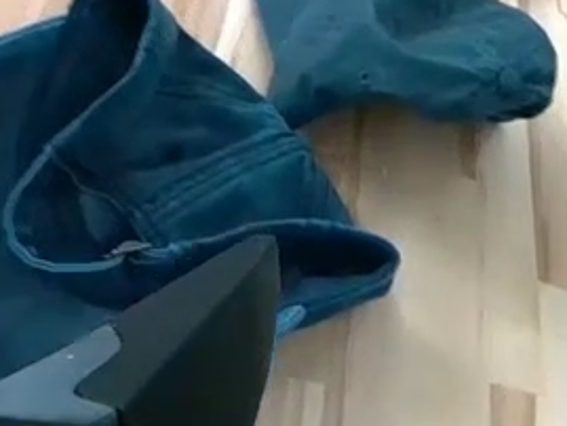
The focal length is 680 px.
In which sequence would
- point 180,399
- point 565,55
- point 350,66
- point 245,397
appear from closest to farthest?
point 180,399
point 245,397
point 350,66
point 565,55

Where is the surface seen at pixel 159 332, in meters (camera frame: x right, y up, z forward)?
(-0.012, -0.012, 0.075)

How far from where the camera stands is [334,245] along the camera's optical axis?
0.957 ft

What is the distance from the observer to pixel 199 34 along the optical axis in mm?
392

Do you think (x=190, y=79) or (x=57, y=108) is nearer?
(x=57, y=108)

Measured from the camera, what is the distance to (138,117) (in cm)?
31.9

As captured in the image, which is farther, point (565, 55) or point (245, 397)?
point (565, 55)

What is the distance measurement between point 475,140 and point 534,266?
3.60 inches

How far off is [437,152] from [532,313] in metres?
0.113

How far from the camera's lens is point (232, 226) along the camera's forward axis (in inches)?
12.64

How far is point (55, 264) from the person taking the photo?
279 millimetres

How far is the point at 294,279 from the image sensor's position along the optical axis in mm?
300

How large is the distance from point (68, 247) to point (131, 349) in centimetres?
23.8

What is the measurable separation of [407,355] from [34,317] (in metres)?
0.175

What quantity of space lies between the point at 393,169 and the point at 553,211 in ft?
0.407

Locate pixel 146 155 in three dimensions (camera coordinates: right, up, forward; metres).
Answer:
(-0.063, 0.028, 0.335)

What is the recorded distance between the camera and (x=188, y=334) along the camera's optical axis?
0.074 meters

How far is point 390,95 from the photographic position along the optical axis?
0.305m

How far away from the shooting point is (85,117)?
28.6 cm

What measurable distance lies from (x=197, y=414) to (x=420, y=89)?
0.818 ft

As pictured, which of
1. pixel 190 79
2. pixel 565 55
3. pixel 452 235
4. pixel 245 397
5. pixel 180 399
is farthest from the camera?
pixel 565 55

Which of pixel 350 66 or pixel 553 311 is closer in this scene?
pixel 350 66

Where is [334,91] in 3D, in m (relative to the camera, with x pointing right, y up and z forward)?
(0.025, 0.058, 0.327)
